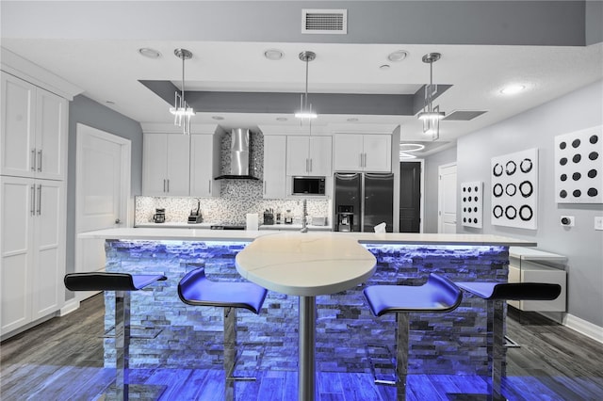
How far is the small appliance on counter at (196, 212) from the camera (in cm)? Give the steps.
Edge pixels: (198, 200), (198, 223)
True span ≈ 39.8 cm
Apparent span = 223 − 200 = 23 px
Focal length ≈ 290 px
Depth = focal length × true span / apparent span = 290 × 39.8 / 23 = 501.8 cm
